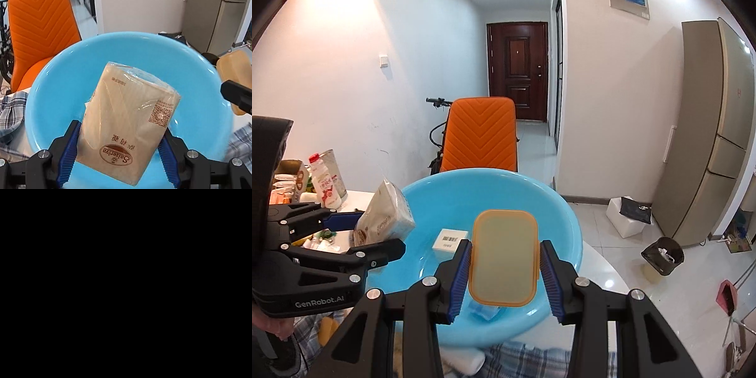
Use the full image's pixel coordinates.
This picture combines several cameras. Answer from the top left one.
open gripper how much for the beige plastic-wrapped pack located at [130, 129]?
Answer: 6 cm
